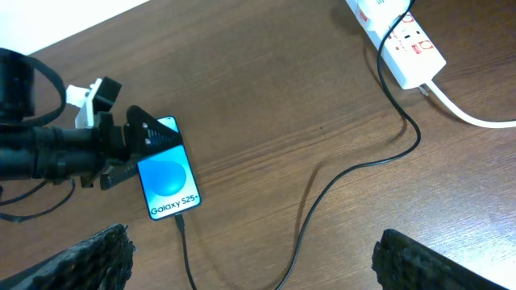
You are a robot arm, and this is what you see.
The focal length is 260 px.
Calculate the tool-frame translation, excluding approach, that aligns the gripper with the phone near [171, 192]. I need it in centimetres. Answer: 13.0 centimetres to the left, 16.1 centimetres down.
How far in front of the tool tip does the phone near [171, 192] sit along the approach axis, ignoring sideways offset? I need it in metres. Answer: 0.259 metres.
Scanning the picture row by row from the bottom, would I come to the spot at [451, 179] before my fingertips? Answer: No.
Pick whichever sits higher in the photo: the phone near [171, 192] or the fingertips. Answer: The phone near [171, 192].
